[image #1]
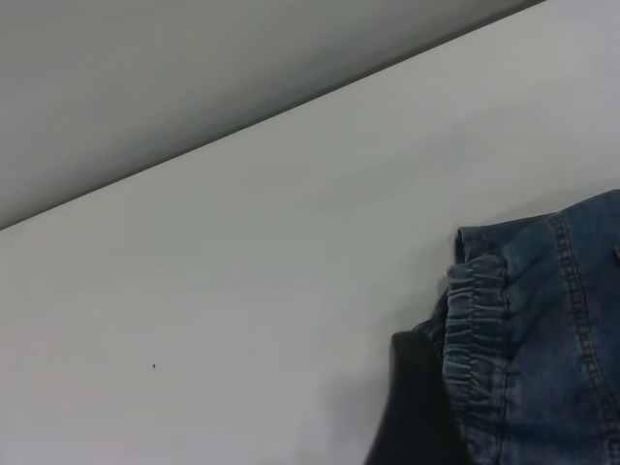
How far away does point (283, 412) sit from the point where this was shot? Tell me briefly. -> Maybe 414 millimeters.
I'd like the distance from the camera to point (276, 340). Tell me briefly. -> The camera is 439 millimeters from point (276, 340).
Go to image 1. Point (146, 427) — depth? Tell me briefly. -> I'd estimate 429 millimeters.
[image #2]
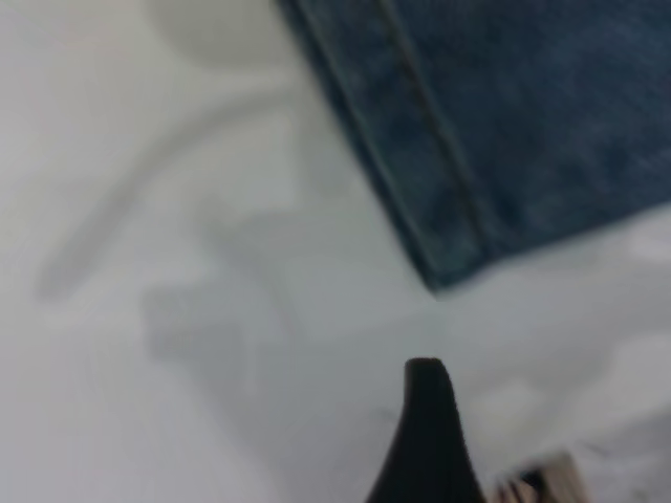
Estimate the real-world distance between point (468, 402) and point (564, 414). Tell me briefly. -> roughly 23 millimeters
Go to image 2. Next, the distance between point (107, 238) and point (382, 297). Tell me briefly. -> Close to 63 millimeters.
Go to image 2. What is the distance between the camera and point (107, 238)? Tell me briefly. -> Close to 146 millimeters.
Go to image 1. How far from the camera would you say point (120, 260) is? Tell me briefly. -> Its depth is about 502 millimeters.
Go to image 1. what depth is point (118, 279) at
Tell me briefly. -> I'd say 495 millimeters.
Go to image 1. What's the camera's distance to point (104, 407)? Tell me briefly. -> I'd say 445 millimeters.
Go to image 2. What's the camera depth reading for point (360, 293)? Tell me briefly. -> 147 millimeters or so.
